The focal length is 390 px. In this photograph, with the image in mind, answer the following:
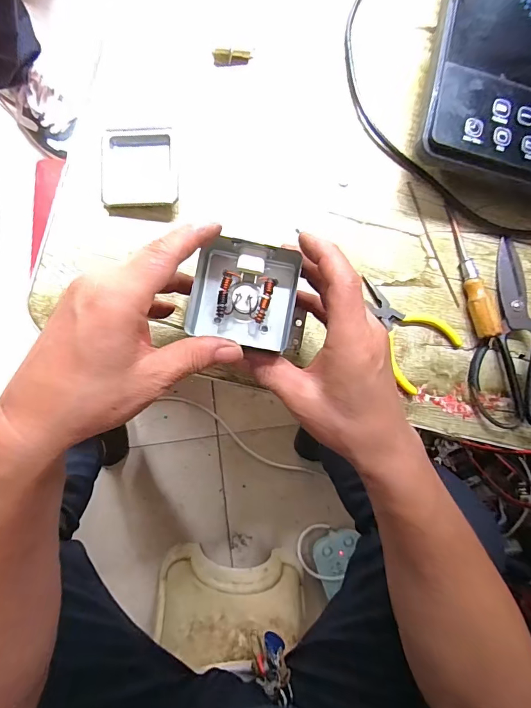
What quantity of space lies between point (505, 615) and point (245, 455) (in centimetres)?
59.4

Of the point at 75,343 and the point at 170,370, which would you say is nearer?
the point at 75,343

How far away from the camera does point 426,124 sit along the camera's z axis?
0.344 meters

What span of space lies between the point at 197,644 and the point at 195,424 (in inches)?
14.99

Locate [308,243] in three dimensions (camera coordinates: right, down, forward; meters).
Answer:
(0.028, -0.072, 0.252)

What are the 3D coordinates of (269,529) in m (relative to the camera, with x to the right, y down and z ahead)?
(0.009, 0.381, 0.840)

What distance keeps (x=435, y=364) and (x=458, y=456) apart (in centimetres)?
49.5

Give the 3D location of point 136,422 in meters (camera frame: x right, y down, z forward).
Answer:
(-0.267, 0.143, 0.802)

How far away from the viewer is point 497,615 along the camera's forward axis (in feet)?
0.921

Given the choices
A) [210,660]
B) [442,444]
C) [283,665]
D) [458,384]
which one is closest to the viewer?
[458,384]

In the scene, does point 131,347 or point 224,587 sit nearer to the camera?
point 131,347

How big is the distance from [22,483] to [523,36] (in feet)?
1.776

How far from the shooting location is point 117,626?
1.337 ft

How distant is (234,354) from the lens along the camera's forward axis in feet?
0.835

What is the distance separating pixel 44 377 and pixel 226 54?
0.357m

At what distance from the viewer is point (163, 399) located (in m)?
0.807

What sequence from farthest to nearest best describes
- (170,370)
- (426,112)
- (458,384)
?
(458,384) > (426,112) > (170,370)

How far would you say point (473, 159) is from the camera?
0.347 metres

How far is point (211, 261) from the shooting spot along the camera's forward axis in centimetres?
29.5

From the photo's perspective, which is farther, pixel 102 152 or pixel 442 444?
pixel 442 444

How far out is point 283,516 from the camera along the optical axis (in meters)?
0.843

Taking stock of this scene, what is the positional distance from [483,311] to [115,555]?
81.7 centimetres

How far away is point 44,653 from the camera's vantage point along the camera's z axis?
27.7cm
